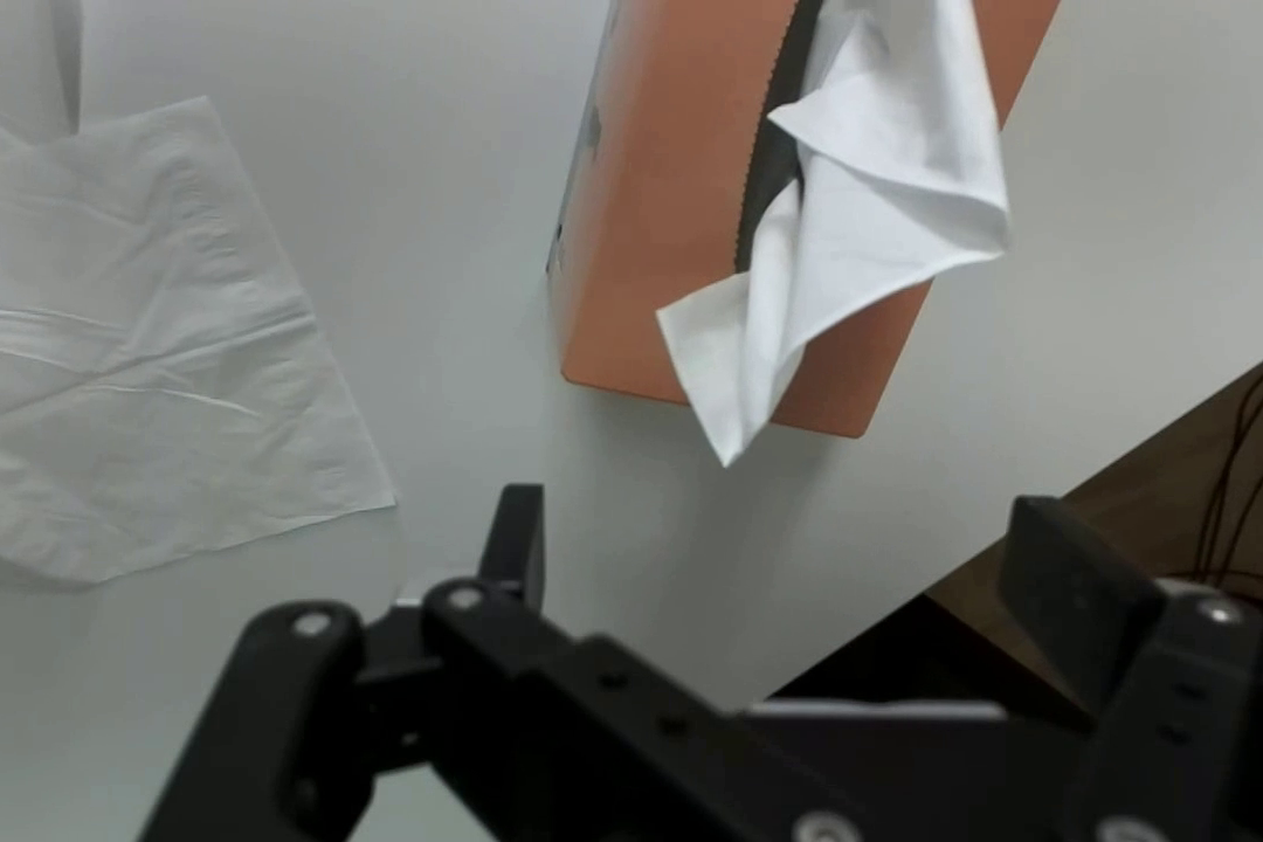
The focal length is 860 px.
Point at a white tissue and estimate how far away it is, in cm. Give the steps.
Position in the image: (116, 430)
Edge pixels: (34, 149), (145, 568)
Span in pixels = √((145 - 34)² + (568 - 149)²) = 433 px
Actual span ≈ 21.0 cm
Distance from the camera = focal length · actual span / span in pixels = 860 · 21.0 / 433 = 41.7 cm
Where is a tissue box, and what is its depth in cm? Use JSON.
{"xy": [667, 165], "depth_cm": 26.3}
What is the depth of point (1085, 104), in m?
0.396
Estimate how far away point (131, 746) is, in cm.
50.6
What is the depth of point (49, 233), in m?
0.361
